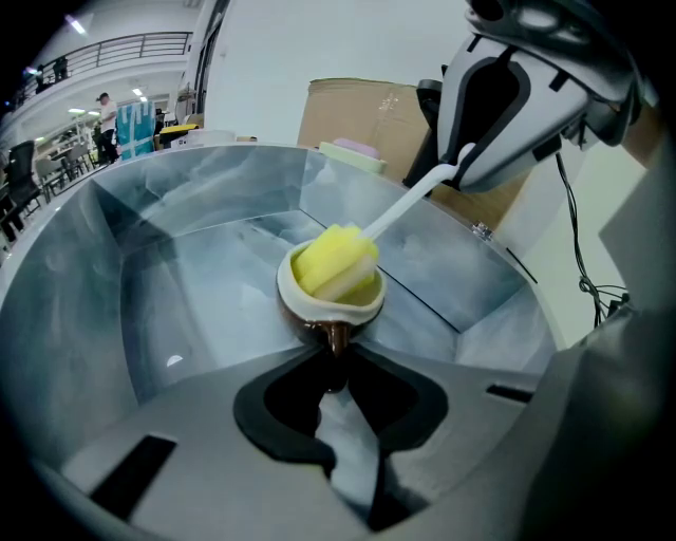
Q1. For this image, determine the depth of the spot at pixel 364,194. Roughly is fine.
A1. The depth is 0.23 m.

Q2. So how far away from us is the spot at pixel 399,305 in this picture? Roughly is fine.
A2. Maybe 0.22 m.

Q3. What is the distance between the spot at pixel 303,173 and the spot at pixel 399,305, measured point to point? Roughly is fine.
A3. ~0.31 m

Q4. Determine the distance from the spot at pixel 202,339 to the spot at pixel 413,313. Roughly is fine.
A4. Around 0.26 m.

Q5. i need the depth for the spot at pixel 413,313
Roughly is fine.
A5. Roughly 0.22 m.

